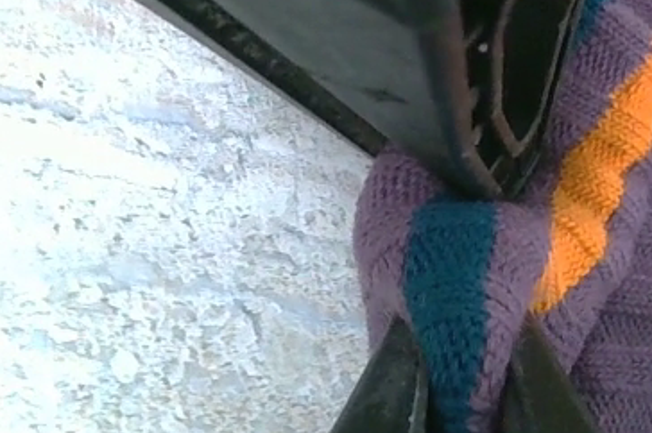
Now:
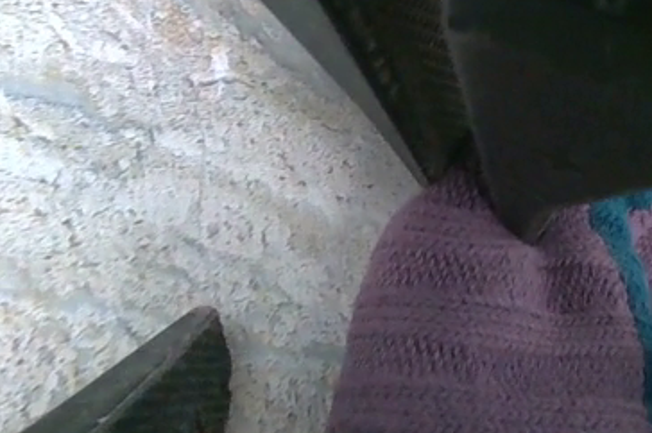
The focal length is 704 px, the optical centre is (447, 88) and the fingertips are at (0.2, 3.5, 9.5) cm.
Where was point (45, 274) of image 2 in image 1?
[172, 265]
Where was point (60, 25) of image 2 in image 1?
[166, 58]
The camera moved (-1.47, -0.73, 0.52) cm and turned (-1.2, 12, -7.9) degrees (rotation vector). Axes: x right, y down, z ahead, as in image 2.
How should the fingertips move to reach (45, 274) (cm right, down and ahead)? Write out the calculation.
In image 1: (172, 265)
Lens distortion: small
Without the rotation = (172, 265) rotated by (1.2, -12, 7.9) degrees = (-38, 215)
Parallax in x = -38 - 45 = -83 px
Pixels from centre = -38 - 447 = -485 px
Depth = (focal length · move right - pixels from centre · move ahead) / parallax = (704 · (-1.47) - (-485) · 0.52) / (-83) = (-1034.88 - (-252.2)) / (-83) = -782.68 / (-83) = 9.4 cm
Right of the camera = (x - centre x) · depth / focal length = (45 - 447) · 9.4 / 704 = -5.4 cm
Down from the camera = (y - centre y) · depth / focal length = (274 - 88) · 9.4 / 704 = 2.5 cm
From the fingertips = (right, down, depth) - fingertips = (-5.4, 2.5, 9.4) - (0.2, 3.5, 9.5) = (-5.6, -1.0, -0.1) cm
If I closed now, would that point be between the fingertips? no
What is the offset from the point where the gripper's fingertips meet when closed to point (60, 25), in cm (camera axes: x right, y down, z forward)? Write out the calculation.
In image 1: (166, 58)
Lens distortion: small
Without the rotation = (166, 58) rotated by (1.2, -12, 7.9) degrees = (-15, -15)
Parallax in x = -15 - 60 = -75 px
Pixels from centre = -15 - 447 = -462 px
Depth = (focal length · move right - pixels from centre · move ahead) / parallax = (704 · (-1.47) - (-462) · 0.52) / (-75) = (-1034.88 - (-240.24)) / (-75) = -794.64 / (-75) = 10.6 cm
Right of the camera = (x - centre x) · depth / focal length = (60 - 447) · 10.6 / 704 = -5.8 cm
Down from the camera = (y - centre y) · depth / focal length = (25 - 88) · 10.6 / 704 = -0.9 cm
From the fingertips = (right, down, depth) - fingertips = (-5.8, -0.9, 10.6) - (0.2, 3.5, 9.5) = (-6.0, -4.4, 1.1) cm
If I closed now, would that point be between the fingertips? no
